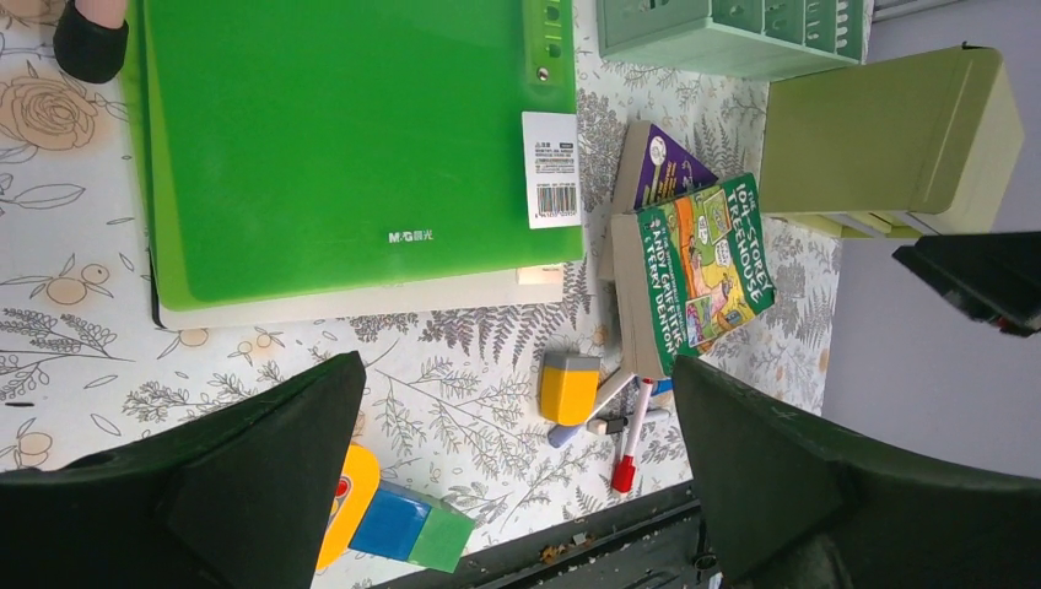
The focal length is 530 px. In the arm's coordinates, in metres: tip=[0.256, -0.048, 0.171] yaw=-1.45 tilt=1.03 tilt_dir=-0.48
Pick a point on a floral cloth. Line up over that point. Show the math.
Floral cloth: pixel (106, 377)
Where the gripper would land: (306, 317)
Offset right in the image ≈ -0.081 m
Offset up in the image ≈ -0.019 m
Image right, in the arm's axes = (cos(yaw), sin(yaw)) = (cos(-1.45), sin(-1.45)) = (0.121, -0.993)
Image up, in the arm's axes = (-sin(yaw), cos(yaw)) = (0.993, 0.121)
Move = offset right × image right + offset up × image up = -0.081 × (0.121, -0.993) + (-0.019) × (0.993, 0.121) = (-0.029, 0.078) m
Goal = tip + move = (0.256, -0.048) + (-0.029, 0.078) = (0.227, 0.030) m
Distance to move = √((-0.029)² + 0.078²) = 0.083 m
Lined up to begin with (within 0.02 m)? 0.083 ≥ 0.02, so no
